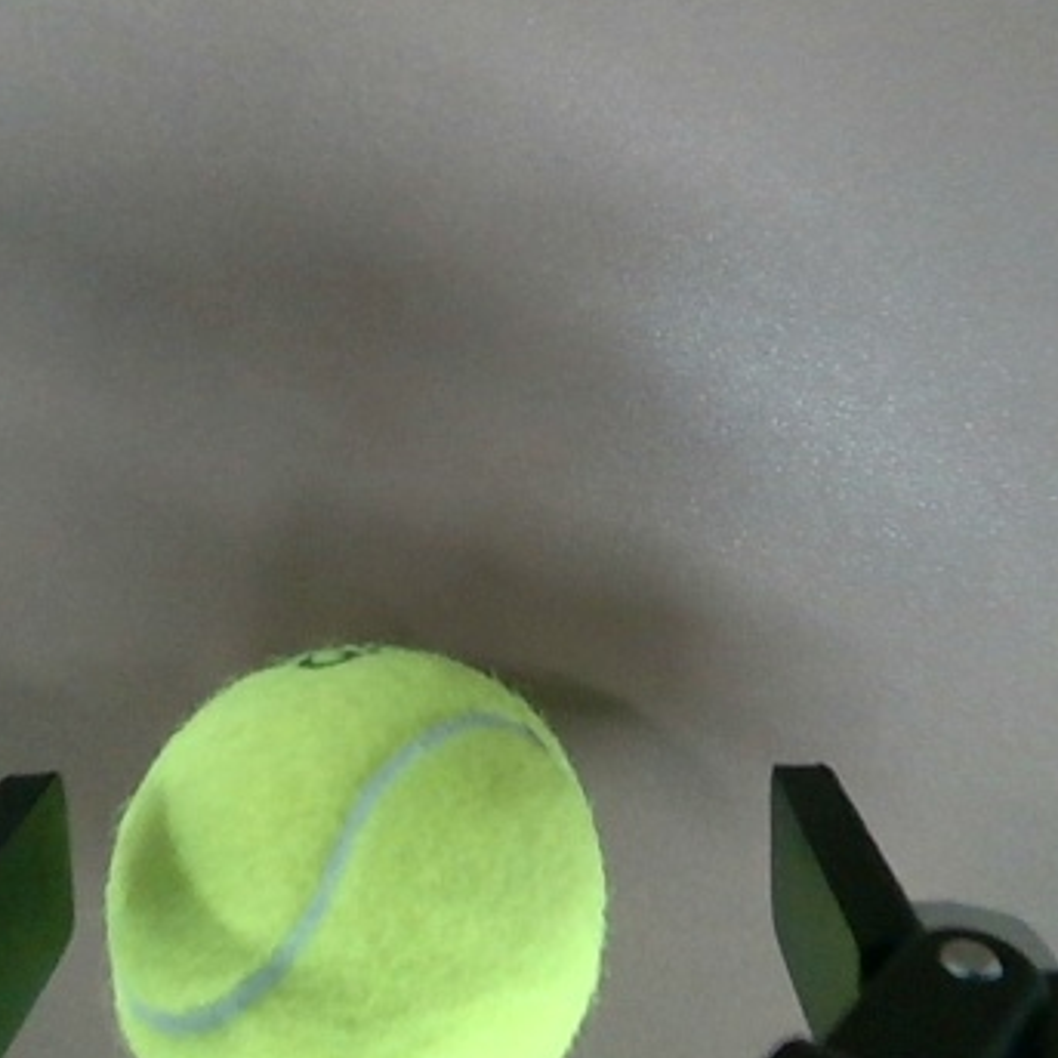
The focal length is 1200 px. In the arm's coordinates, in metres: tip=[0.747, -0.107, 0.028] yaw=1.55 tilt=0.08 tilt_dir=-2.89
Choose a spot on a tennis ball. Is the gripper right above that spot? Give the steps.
Tennis ball: at (353, 905)
Where the gripper would land: (422, 790)
Gap right in the picture ≈ -0.006 m
Gap up in the picture ≈ -0.003 m
Picture right, in the arm's axes = (cos(yaw), sin(yaw)) = (cos(1.55), sin(1.55)) = (0.021, 1.000)
Picture up, in the arm's axes = (-sin(yaw), cos(yaw)) = (-1.000, 0.021)
Move = gap right * picture right + gap up * picture up = -0.006 * (0.021, 1.000) + (-0.003) * (-1.000, 0.021) = (0.003, -0.006) m
Goal = tip + move = (0.747, -0.107) + (0.003, -0.006) = (0.750, -0.113) m
Distance to move = sqrt(0.003^2 + (-0.006)^2) = 0.007 m
Lined up (within 0.02 m)? 0.007 < 0.02, so yes
